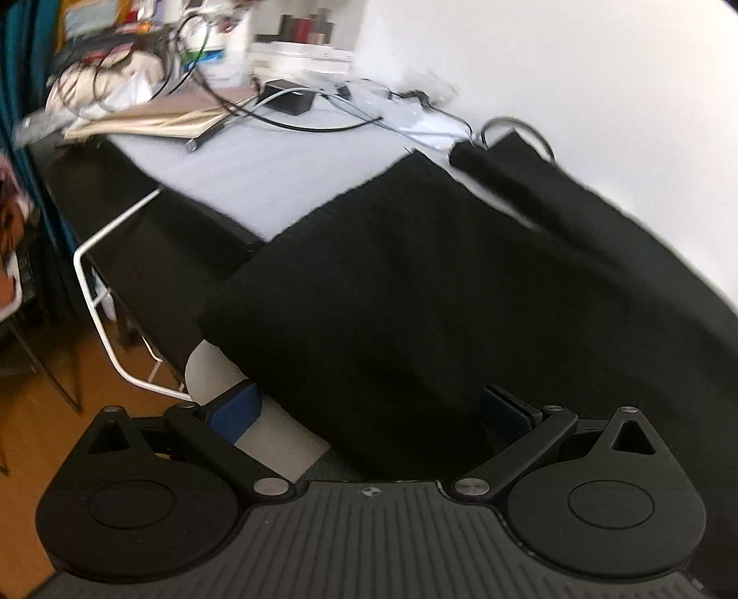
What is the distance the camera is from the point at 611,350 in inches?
7.48

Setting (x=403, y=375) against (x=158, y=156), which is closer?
(x=403, y=375)

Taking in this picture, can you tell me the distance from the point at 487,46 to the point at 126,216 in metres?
0.565

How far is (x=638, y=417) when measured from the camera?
72 mm

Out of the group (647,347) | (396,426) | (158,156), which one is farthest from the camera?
(158,156)

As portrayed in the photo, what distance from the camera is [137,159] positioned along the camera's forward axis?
0.725ft

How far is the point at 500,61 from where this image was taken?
1.441 ft

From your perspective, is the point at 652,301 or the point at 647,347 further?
the point at 652,301

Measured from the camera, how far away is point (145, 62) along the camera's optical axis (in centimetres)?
41.0

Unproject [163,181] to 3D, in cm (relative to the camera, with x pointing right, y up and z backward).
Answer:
(-15.8, 8.8, -21.6)

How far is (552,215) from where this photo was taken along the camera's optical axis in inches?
11.73

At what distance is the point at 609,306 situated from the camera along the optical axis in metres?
0.217

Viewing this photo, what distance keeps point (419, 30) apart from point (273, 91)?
321 millimetres

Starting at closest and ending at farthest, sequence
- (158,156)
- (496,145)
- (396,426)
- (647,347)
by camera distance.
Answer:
1. (396,426)
2. (647,347)
3. (158,156)
4. (496,145)

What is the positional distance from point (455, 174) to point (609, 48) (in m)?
0.376

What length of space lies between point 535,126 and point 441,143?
187 mm

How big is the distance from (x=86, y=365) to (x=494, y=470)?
1.170 metres

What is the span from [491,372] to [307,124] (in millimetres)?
334

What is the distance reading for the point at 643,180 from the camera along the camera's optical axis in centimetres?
41.5

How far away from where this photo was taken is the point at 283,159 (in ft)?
0.926

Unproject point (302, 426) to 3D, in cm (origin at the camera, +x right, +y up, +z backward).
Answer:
(-2.9, -5.5, -13.6)

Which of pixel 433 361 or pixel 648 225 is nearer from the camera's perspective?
pixel 433 361

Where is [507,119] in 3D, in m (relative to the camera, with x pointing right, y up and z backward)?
(0.227, 0.299, -0.493)
